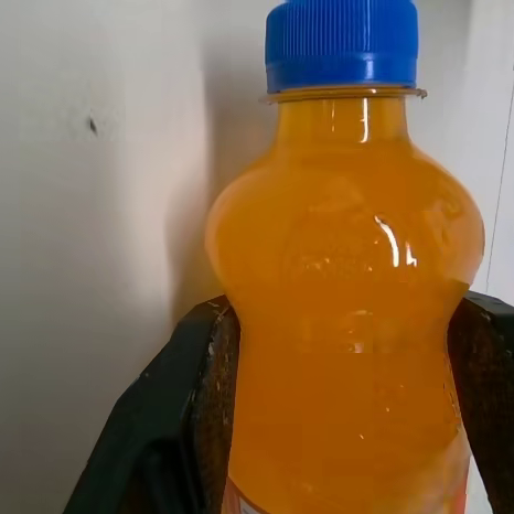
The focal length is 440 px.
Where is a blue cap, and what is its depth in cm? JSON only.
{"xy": [341, 42], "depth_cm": 7.2}
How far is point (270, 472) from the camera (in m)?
0.090
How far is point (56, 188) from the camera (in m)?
0.076
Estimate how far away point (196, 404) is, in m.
0.064
